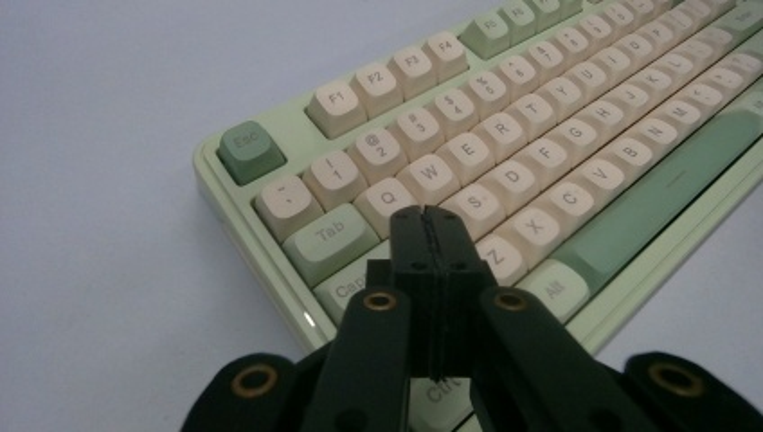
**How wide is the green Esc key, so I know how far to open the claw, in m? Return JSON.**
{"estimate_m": 0.018}

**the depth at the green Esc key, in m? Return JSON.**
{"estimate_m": 0.135}

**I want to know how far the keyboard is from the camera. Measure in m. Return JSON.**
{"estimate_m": 0.166}

